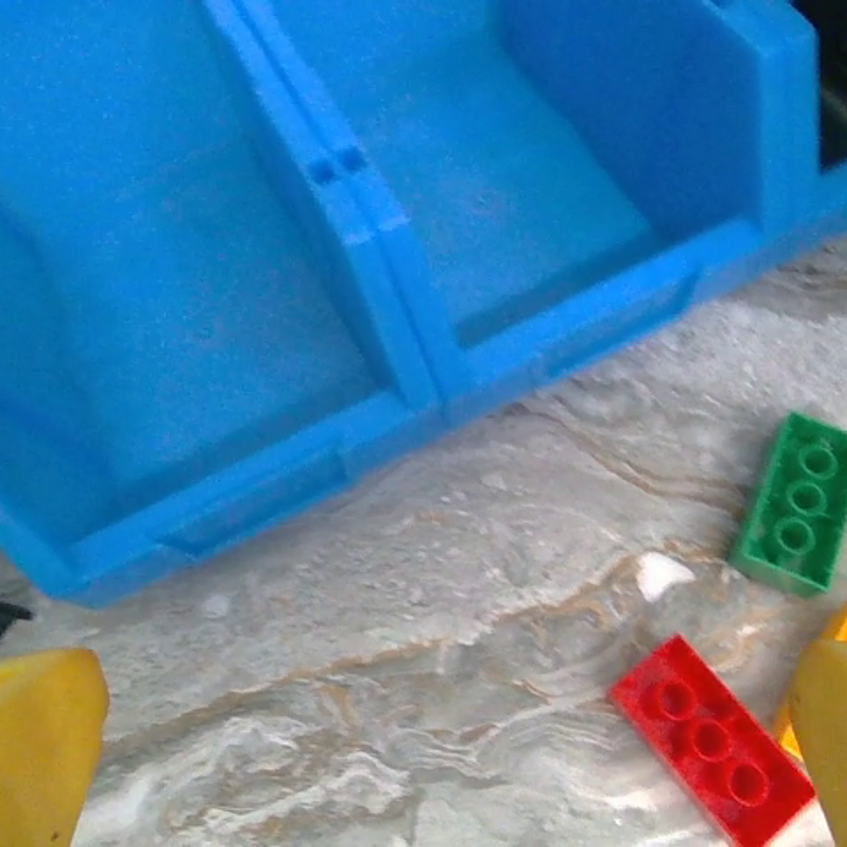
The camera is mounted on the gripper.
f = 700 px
left or right the green brick at (x=805, y=503) - right
the red brick at (x=712, y=738) L/R - right
